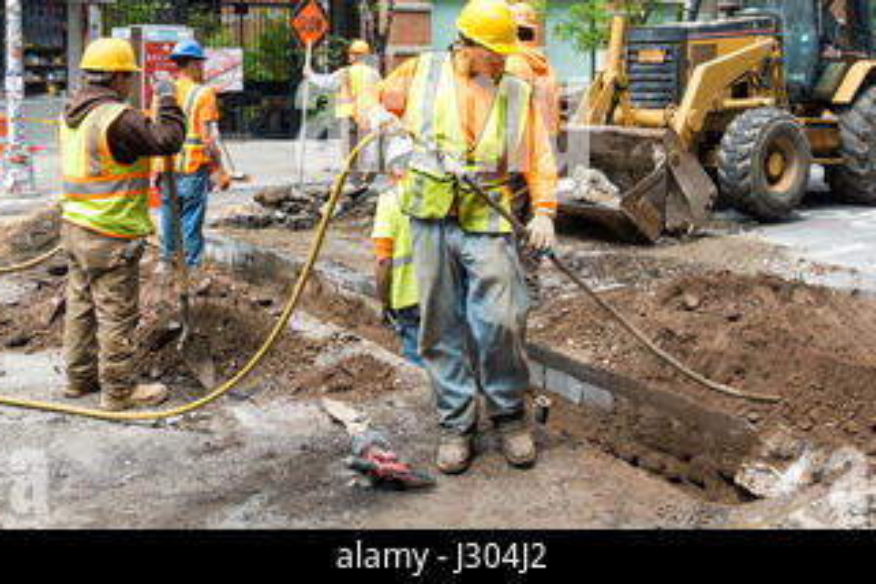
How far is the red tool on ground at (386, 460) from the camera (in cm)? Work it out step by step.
Edge pixels: (353, 436), (421, 488)
True size: about 36.0 cm
Size in the image = sqrt((421 - 353)^2 + (488 - 436)^2) = 86 px
Focal length: about 1030 px
Distance from the camera = focal length * true size / size in the image = 1030 * 36.0 / 86 = 431.2 cm
